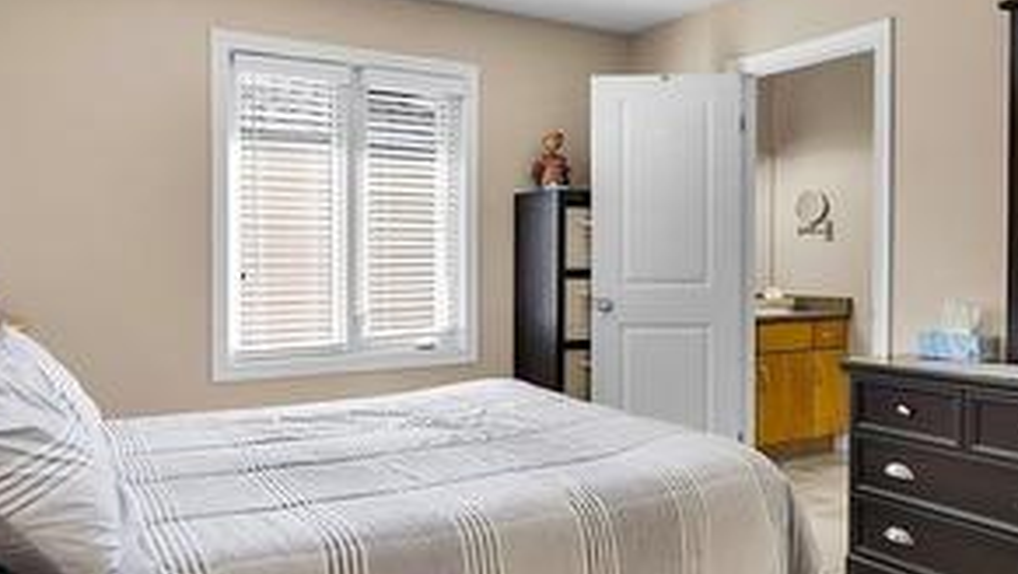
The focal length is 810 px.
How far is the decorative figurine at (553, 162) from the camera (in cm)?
446.1
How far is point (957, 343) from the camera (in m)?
3.033
